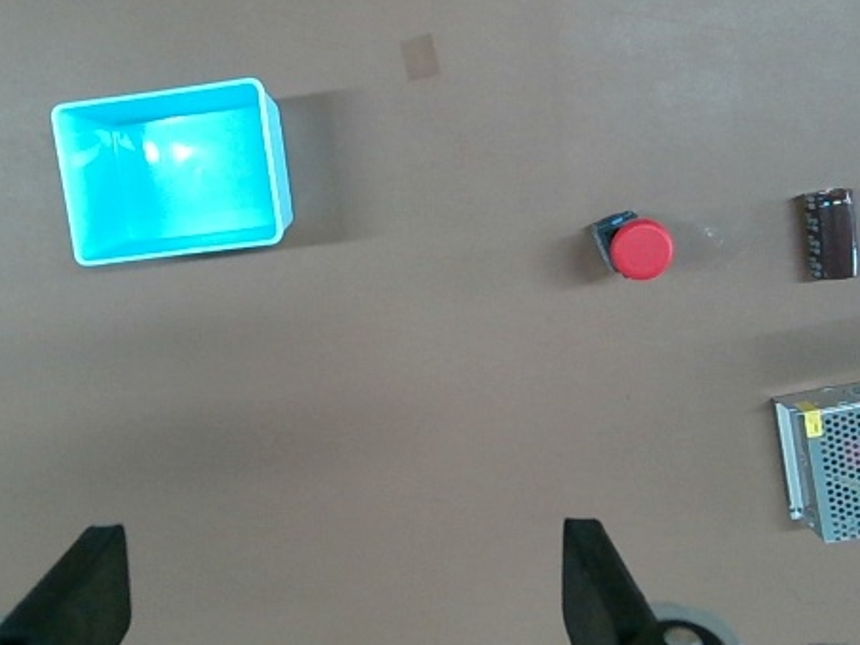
What left/right and up/down correction puts the red button dead ahead of the jaws? No need to be exact. Use a full sentence.
You point straight at the red button after moving 17 centimeters right and 4 centimeters up.
What forward advance puts the fingertips level with the red button? No need to be exact. Use a full sentence.
Depth-wise, along the approach, the red button lies in front of the fingers by 31 centimeters.
